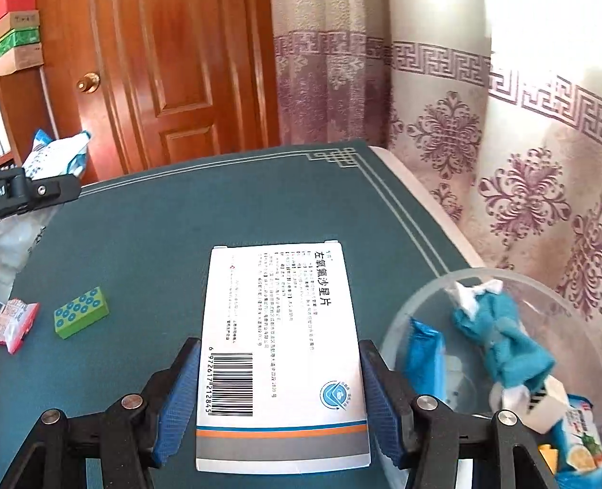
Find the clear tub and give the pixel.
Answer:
(412, 319)

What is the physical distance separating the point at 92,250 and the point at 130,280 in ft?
0.32

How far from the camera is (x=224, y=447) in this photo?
8.0 centimetres

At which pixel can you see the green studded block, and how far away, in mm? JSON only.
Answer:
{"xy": [82, 312], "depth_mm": 212}

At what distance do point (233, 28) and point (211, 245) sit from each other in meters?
0.80

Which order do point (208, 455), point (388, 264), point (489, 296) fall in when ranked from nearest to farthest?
point (208, 455) < point (489, 296) < point (388, 264)

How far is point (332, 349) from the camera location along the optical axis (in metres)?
0.11

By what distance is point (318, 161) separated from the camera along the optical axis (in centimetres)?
45.2

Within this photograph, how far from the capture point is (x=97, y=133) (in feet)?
2.59

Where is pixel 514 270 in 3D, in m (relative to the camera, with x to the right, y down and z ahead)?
(0.277, 0.027, 0.307)

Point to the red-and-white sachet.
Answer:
[14,325]

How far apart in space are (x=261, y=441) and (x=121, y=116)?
1.04 m

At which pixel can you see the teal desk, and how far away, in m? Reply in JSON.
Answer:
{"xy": [181, 228], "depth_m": 0.326}

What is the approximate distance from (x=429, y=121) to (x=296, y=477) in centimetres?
46.3

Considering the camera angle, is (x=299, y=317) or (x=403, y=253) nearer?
(x=299, y=317)

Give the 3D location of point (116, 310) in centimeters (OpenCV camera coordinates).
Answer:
(-17.3, 6.0, 23.3)

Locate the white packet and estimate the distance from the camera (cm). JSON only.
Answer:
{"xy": [48, 157], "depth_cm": 13.3}

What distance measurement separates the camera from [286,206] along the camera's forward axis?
1.156ft

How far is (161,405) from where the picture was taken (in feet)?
0.22

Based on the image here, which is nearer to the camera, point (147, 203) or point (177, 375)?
point (177, 375)

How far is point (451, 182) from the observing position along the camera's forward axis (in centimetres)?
44.4

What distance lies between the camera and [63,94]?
66.9cm

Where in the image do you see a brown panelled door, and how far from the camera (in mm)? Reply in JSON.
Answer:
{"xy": [181, 52], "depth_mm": 722}
